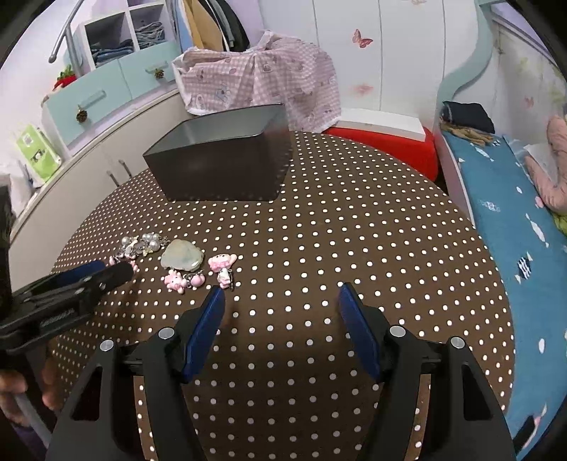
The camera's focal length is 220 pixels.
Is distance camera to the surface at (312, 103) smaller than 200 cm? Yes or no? Yes
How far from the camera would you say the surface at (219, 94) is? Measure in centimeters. 76.3 cm
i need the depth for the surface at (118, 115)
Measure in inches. 26.1 in
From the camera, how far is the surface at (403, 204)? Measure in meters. 0.178 m
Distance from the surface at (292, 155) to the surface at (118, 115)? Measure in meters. 0.934 m
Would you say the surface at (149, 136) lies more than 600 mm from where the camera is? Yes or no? Yes
